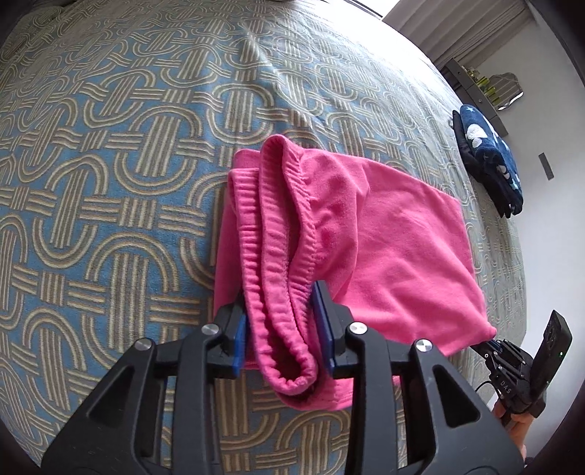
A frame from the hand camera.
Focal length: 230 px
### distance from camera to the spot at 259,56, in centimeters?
22.2 centimeters.

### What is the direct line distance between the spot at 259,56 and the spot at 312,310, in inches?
11.5 inches.

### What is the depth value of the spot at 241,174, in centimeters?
11.8 centimeters.

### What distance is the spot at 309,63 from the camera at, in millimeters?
260 millimeters.

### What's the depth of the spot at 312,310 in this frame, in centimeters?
9.9 centimeters.

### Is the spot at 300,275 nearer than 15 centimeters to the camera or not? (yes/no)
Yes.

